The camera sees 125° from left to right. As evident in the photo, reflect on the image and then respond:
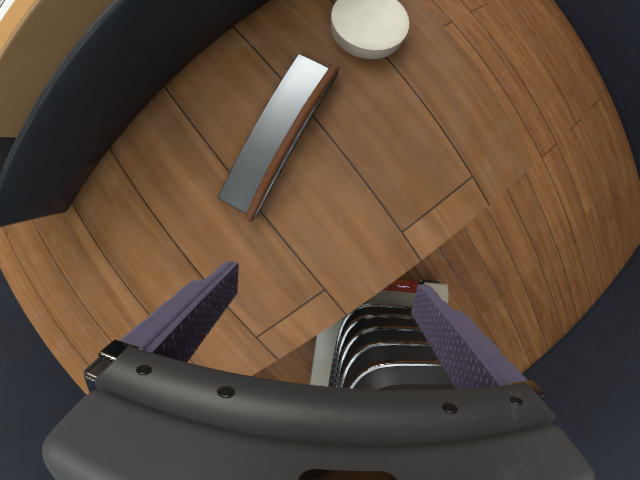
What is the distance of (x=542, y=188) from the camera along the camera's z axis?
43.83 inches

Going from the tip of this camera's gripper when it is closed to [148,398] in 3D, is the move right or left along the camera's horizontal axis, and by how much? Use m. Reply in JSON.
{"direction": "left", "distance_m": 0.046}

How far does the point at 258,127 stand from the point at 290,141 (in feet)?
0.19

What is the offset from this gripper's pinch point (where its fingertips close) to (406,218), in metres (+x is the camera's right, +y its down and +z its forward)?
(0.109, -0.064, 0.171)

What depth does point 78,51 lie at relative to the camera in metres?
0.17

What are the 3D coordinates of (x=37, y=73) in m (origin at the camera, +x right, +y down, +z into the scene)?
(-0.337, -0.199, 0.190)

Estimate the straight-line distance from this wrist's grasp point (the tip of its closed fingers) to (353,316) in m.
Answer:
0.79

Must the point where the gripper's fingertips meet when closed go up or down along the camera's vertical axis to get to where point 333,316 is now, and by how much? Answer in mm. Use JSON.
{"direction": "down", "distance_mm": 73}

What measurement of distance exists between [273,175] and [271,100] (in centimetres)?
10.2

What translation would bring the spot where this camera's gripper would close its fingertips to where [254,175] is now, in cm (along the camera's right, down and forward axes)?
(-8.8, -11.7, 15.4)

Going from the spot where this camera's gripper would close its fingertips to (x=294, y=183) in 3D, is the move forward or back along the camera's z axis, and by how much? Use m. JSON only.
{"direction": "forward", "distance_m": 0.163}

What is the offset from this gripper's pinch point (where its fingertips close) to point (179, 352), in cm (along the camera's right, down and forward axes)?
(-6.6, 1.3, -9.6)

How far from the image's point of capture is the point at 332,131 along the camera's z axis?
0.35m

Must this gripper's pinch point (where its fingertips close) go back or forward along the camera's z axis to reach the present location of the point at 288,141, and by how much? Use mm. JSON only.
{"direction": "forward", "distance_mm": 114}

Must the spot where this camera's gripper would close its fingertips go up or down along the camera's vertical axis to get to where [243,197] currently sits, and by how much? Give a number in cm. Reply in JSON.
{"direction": "up", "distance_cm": 9.0}

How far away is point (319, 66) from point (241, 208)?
21.0 cm

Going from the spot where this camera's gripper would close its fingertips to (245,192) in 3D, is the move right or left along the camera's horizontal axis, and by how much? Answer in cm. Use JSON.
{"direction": "left", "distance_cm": 10.1}

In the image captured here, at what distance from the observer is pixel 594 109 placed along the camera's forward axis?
100.4 centimetres

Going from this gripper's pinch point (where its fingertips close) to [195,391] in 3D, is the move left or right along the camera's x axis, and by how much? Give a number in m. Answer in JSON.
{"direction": "left", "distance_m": 0.036}

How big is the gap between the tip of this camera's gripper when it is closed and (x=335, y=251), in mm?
183
